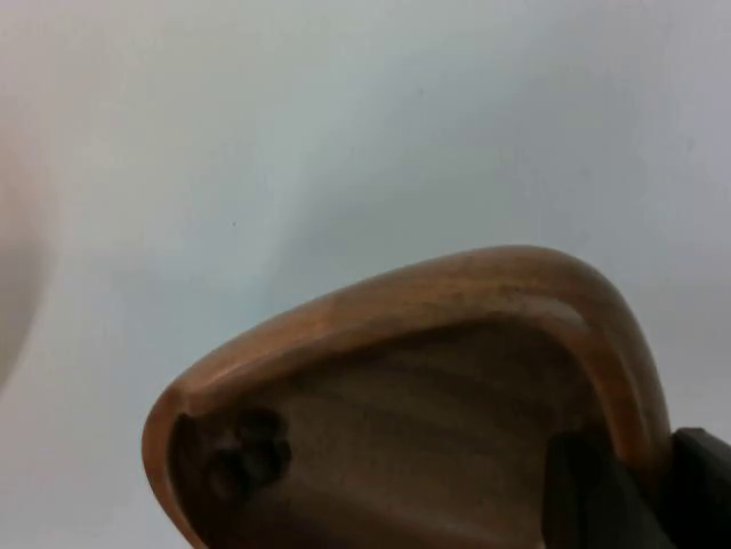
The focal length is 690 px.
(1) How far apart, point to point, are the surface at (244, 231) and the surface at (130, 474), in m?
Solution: Measured in 3D, the distance from the surface at (244, 231) to the surface at (130, 474) is 0.097 metres.
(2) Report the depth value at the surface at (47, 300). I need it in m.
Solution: From the viewpoint of this photo, the surface at (47, 300) is 0.263 metres away.
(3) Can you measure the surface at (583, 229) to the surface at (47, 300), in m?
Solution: The segment joining the surface at (583, 229) and the surface at (47, 300) has a length of 0.197 metres.
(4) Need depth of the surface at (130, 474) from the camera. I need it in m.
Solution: In this image, the depth of the surface at (130, 474) is roughly 0.255 metres.
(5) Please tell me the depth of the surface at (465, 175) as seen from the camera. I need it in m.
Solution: In camera coordinates, the surface at (465, 175) has a depth of 0.249 metres.
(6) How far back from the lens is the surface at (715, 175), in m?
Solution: The camera depth at the surface at (715, 175) is 0.241 metres.
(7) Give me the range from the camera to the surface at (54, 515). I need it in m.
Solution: The distance from the camera to the surface at (54, 515) is 0.257 metres.
